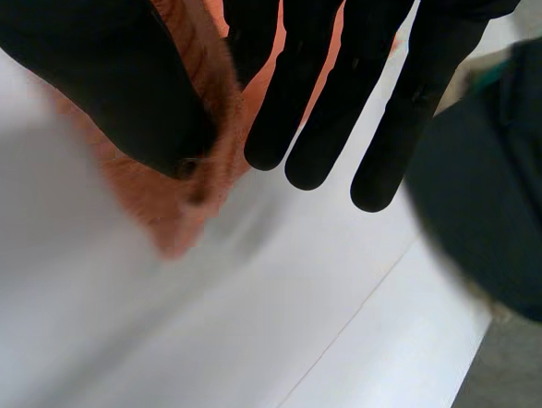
Tell me the distance from the camera to the point at (x=390, y=341).
A: 18 cm
B: 27 cm
B
How far does the point at (x=390, y=341) sit from the point at (x=301, y=334)?
A: 8 cm
B: 4 cm
C: 2 cm
D: 1 cm
A
what depth is the point at (x=121, y=286) at
A: 11 cm
B: 17 cm
B
From the camera, how far is the point at (x=500, y=262)?
A: 13 cm
B: 29 cm
C: 19 cm
B
Camera-to-point at (x=460, y=117) range?
A: 106 cm
B: 14 cm
C: 54 cm
D: 28 cm
D
What's the straight distance from the point at (x=500, y=262) over to the point at (x=121, y=286)?
A: 28 cm
B: 13 cm
A
